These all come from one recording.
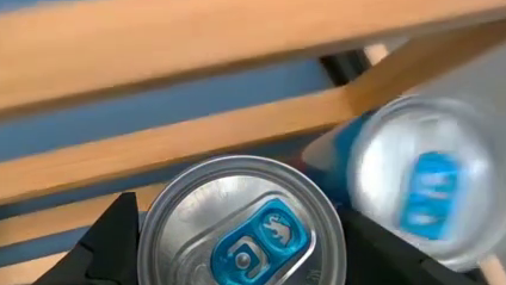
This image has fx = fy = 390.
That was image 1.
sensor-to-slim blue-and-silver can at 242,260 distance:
4 inches
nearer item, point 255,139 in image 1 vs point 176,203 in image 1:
point 176,203 in image 1
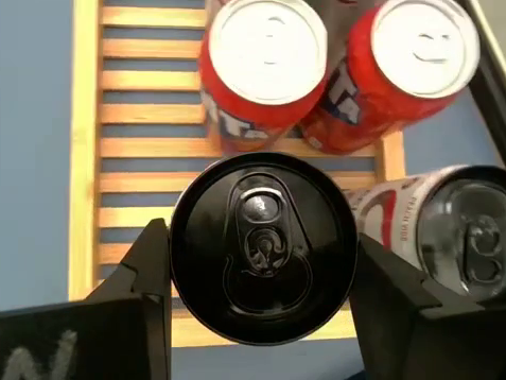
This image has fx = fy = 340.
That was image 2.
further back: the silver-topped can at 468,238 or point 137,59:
point 137,59
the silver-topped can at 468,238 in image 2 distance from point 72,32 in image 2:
13 inches
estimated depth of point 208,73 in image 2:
7 inches
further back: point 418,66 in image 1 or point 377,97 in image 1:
point 377,97 in image 1
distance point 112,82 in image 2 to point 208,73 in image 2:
6 inches
